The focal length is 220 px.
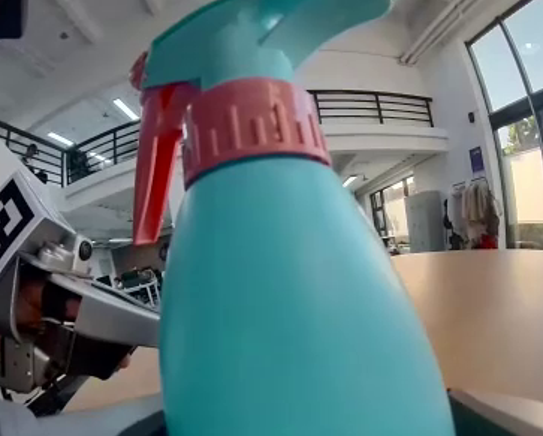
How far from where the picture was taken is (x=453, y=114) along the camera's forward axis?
3.471 meters

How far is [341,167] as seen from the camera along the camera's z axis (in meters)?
5.018

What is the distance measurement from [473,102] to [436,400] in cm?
494.7

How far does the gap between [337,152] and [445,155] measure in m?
2.321

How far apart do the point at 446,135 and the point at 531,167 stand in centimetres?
180.6

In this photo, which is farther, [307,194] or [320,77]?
[320,77]

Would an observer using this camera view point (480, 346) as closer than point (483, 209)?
Yes

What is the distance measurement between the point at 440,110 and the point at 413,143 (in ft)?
3.685

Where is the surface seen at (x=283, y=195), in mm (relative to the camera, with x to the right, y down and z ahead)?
(8, -15, 157)

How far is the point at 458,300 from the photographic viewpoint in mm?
251

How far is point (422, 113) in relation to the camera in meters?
4.070

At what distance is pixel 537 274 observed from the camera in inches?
8.83

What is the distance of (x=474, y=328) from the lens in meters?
0.169

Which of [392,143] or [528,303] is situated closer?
[528,303]

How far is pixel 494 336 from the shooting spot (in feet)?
0.462

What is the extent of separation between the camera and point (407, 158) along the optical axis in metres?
5.076

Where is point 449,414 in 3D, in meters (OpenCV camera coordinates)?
(0.110, 0.124, 0.079)

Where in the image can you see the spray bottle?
(299, 396)
